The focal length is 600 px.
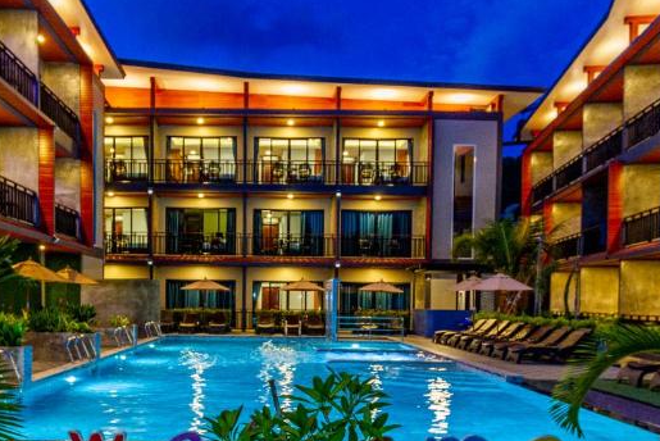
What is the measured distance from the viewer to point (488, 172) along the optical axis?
26.8 m

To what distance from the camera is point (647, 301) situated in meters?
19.9

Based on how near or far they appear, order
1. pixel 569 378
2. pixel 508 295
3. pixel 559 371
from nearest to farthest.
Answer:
pixel 569 378
pixel 559 371
pixel 508 295

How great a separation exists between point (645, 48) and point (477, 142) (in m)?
9.03

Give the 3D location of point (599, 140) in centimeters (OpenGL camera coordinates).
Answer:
(969, 287, -2296)

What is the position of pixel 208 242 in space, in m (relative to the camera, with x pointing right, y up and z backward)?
(-5.46, -1.02, -26.17)

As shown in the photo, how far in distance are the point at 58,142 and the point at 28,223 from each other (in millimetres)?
3605

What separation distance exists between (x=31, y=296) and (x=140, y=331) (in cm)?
397

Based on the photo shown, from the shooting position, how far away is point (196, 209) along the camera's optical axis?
2655cm

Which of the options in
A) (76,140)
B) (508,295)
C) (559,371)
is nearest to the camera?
(559,371)

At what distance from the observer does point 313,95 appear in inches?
1116

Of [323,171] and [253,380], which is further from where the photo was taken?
[323,171]

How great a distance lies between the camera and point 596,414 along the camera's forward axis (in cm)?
866

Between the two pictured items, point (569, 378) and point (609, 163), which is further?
point (609, 163)

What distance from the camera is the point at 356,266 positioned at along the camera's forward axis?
2570 cm

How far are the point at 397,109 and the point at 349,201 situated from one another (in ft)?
17.1

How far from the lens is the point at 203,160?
26.5m

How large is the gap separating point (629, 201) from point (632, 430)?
13.7 metres

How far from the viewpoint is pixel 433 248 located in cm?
2589

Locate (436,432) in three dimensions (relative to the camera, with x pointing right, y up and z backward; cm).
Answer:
(153, -313, -887)

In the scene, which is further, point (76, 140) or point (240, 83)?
point (240, 83)

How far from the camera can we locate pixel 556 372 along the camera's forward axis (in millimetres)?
12620

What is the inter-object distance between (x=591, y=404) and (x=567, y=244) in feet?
54.2
